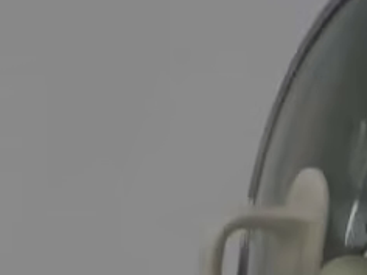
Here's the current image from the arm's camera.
Not the pixel distance, the real one: how far is the surface at 87,122 from the surface at 78,78? Answer in a sentence.
Answer: The segment joining the surface at 87,122 and the surface at 78,78 has a length of 4.5 centimetres.
Guess how far the surface at 190,148 is from the lens. Answer in a sentence.
Answer: From where the picture was taken, the surface at 190,148 is about 54.4 centimetres away.
Depth to the surface at 229,163, please. Answer in a sentence.
Answer: The camera depth at the surface at 229,163 is 55.2 centimetres.
